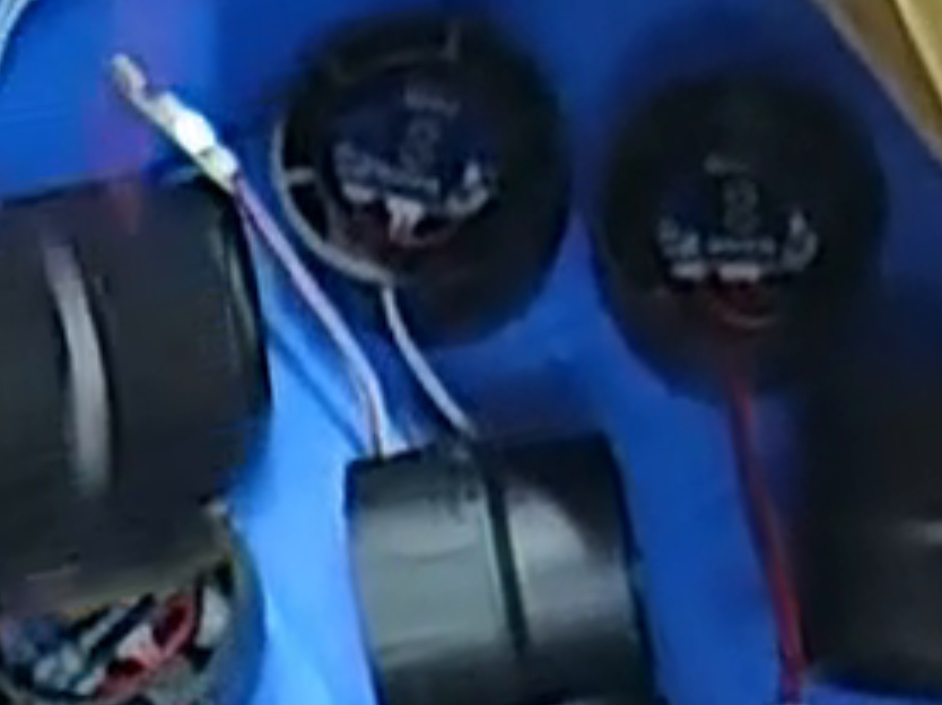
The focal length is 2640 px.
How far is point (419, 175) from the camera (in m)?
0.48
